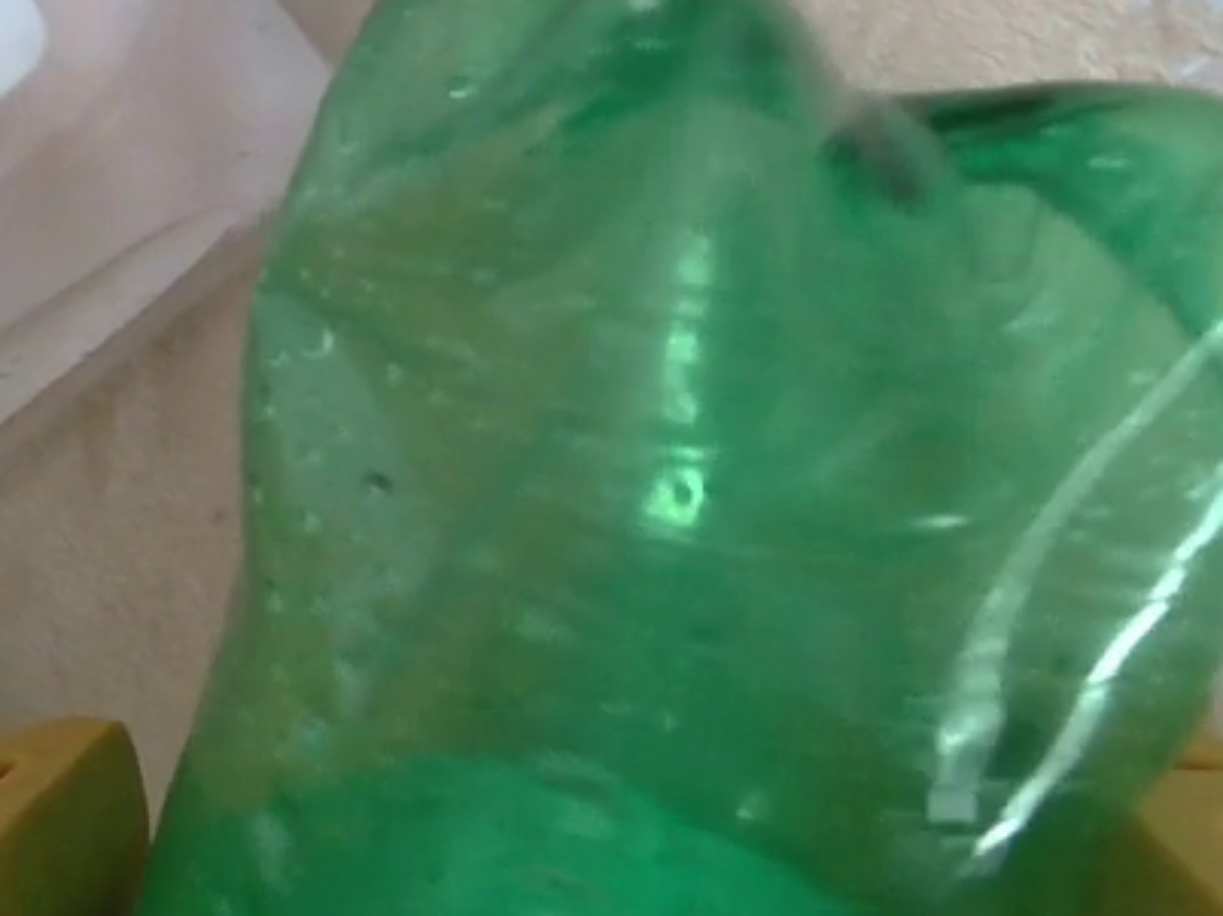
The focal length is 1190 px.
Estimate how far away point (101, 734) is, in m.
0.088
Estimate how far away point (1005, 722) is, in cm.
6.4
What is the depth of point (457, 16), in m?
0.083
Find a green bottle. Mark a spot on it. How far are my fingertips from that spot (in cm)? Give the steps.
Where the fingertips would meet: pixel (554, 757), depth ≈ 9.4 cm
Green bottle: pixel (771, 467), depth ≈ 6.6 cm
Ahead = object depth - fingertip depth = 6.6 - 9.4 = -2.8 cm
Right of the fingertips ≈ 1.2 cm
Down from the fingertips ≈ -2.6 cm
Straight-line distance = √(ahead² + right² + down²) = √((-2.8)² + 1.2² + (-2.6)²) = 4.0 cm
